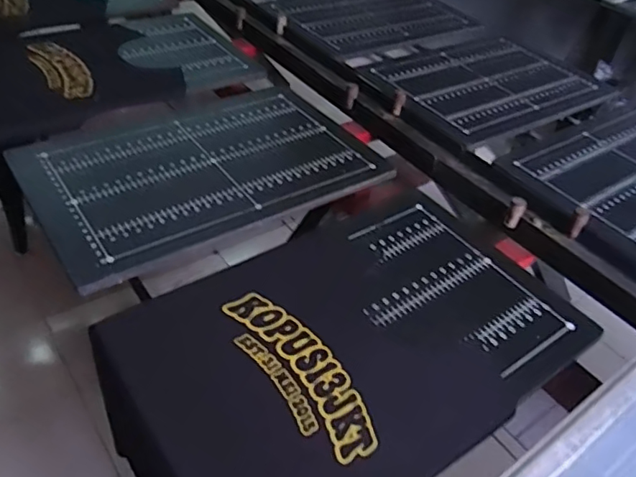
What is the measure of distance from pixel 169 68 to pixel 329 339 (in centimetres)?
77.8

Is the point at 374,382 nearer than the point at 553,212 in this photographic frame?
Yes

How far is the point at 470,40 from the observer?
1.53 metres

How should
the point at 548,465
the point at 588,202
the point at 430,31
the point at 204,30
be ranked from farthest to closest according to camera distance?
the point at 430,31
the point at 204,30
the point at 588,202
the point at 548,465

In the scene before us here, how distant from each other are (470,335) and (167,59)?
912mm

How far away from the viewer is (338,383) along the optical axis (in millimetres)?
696

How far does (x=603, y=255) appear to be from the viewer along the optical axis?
3.015ft

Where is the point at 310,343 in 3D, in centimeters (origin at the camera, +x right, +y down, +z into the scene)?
(-1.0, 13.9, 73.7)

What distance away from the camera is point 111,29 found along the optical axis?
4.479 feet

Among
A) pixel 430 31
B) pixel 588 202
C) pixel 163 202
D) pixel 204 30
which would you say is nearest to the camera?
pixel 163 202

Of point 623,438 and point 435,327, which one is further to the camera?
point 435,327

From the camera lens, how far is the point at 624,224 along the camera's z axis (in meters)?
0.98

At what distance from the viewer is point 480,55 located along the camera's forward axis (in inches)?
58.22

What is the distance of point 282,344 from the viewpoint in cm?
73.3

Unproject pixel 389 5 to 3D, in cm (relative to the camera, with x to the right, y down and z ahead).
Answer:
(21.7, -70.4, 166.2)

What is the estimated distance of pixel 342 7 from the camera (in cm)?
161.8

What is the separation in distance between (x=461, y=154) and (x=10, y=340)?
5.149 ft

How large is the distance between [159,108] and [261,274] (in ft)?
1.63

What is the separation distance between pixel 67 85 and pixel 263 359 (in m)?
0.77

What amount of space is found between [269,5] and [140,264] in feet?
3.45

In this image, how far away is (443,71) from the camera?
135.3cm

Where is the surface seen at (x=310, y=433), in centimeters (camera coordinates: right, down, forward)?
(-0.8, 22.7, 64.4)

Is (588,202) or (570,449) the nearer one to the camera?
(570,449)
